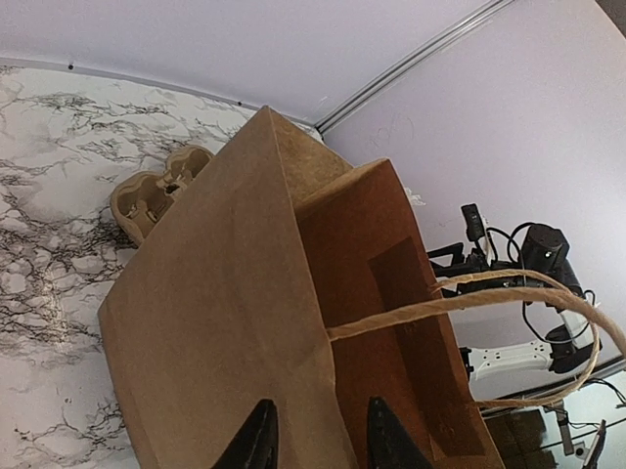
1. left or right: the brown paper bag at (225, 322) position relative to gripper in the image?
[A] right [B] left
B
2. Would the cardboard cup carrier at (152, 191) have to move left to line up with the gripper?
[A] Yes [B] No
B
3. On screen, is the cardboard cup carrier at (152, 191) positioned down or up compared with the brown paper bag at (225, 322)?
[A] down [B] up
B
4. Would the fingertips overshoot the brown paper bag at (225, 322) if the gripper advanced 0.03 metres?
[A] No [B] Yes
A
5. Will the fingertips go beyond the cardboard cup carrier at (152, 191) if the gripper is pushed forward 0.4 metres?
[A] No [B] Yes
B
